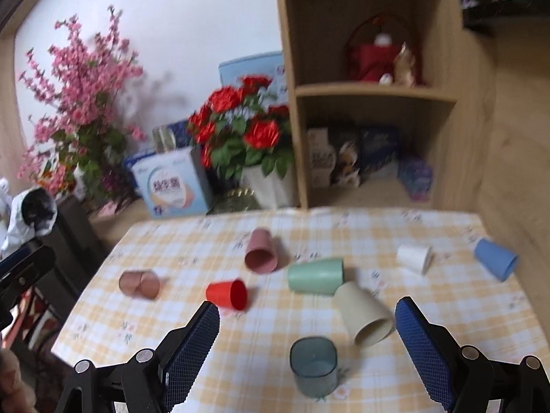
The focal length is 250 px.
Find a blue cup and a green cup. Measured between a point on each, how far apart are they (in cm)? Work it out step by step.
Blue cup: at (501, 261), depth ~ 42.2 cm
Green cup: at (321, 276), depth ~ 45.0 cm
Gap across the image ~ 40.8 cm
Depth gap = 45.0 - 42.2 = 2.8 cm
Distance = sqrt(gap across the image**2 + depth gap**2) = sqrt(40.8**2 + 2.8**2) = 40.9 cm
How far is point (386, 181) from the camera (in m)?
0.901
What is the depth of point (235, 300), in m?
0.456
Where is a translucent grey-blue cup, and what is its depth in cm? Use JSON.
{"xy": [312, 355], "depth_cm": 32.7}
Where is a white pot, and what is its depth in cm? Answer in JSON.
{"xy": [274, 193], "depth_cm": 69.7}
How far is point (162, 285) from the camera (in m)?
0.537
